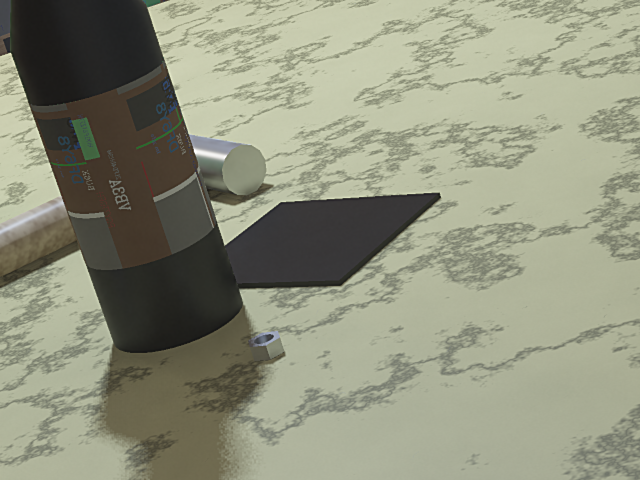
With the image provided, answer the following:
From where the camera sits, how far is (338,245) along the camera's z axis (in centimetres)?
83.5

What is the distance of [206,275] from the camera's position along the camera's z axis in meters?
0.782

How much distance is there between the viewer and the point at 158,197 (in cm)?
76.3

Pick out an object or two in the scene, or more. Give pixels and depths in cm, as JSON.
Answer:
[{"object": "nut", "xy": [266, 346], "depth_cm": 73.8}]

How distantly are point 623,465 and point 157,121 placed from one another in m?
0.271

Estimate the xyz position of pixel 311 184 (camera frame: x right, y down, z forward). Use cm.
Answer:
(-0.4, -2.8, 94.0)

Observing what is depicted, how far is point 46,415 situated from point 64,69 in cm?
14.2

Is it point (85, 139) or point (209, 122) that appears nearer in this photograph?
point (85, 139)

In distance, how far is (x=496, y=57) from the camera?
1064 mm

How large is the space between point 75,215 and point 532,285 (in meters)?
0.195

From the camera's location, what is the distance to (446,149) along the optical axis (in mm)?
930

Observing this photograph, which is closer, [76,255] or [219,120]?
[76,255]

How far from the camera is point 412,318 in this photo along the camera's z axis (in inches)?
29.08

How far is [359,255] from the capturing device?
815mm

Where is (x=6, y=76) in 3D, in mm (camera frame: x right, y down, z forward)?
(-241, -126, 1409)

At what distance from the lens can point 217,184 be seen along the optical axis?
3.131 feet

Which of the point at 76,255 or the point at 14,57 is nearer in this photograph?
the point at 14,57

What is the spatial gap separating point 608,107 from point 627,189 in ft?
0.403
